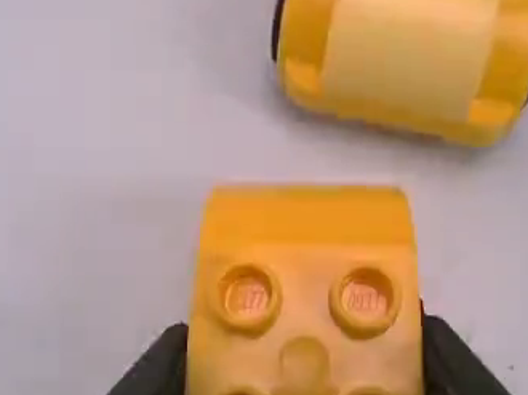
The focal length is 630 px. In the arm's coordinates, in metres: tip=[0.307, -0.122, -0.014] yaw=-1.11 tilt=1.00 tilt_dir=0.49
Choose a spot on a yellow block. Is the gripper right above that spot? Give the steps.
Yellow block: pixel (306, 354)
Spot straight below the gripper: (306, 354)
Gap right in the picture ~ 0.000 m
Gap up in the picture ~ -0.002 m
Picture right, in the arm's axes = (cos(yaw), sin(yaw)) = (cos(-1.11), sin(-1.11)) = (0.445, -0.896)
Picture up, in the arm's axes = (-sin(yaw), cos(yaw)) = (0.896, 0.445)
Move = gap right * picture right + gap up * picture up = 0.000 * (0.445, -0.896) + (-0.002) * (0.896, 0.445) = (-0.002, -0.001) m
Target = tip + move = (0.307, -0.122) + (-0.002, -0.001) = (0.305, -0.123) m
Distance to move = sqrt((-0.002)**2 + (-0.001)**2) = 0.002 m
Lined up (within 0.02 m)? 0.002 < 0.02, so yes
